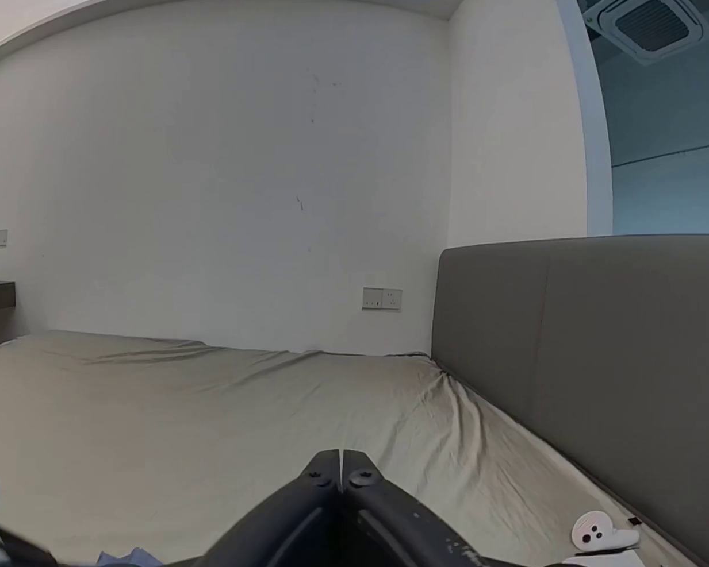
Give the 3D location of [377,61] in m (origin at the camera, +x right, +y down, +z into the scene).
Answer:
(0.118, -1.110, 1.398)

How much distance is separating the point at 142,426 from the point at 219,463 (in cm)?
24.2

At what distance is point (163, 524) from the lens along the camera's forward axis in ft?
1.093

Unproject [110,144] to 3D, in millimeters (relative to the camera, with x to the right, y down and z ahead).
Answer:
(-1182, -714, 1223)

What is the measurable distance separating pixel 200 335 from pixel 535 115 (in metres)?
1.548

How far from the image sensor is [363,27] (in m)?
1.377

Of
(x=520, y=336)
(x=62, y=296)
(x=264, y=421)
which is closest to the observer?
(x=264, y=421)

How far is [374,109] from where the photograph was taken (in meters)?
1.408

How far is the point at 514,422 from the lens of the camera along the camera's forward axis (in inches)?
30.33

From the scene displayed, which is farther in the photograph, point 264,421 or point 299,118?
point 299,118

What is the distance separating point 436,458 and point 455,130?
1408 mm

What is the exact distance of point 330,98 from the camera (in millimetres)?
1377

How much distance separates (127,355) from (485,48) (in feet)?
6.301

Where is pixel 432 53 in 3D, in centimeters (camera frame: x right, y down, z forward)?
(41.3, -122.3, 143.4)

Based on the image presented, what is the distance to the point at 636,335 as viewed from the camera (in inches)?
17.37

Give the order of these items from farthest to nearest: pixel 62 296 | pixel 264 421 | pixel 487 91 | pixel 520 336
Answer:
pixel 62 296 > pixel 487 91 > pixel 520 336 > pixel 264 421

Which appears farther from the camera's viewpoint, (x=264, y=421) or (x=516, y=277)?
(x=516, y=277)

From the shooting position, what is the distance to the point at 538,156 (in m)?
0.847

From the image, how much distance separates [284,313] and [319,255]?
29.5 centimetres

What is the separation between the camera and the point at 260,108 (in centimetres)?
133.3

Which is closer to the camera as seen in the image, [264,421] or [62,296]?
[264,421]

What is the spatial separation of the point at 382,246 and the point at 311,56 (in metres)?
1.006

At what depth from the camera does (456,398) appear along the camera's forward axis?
3.113 ft
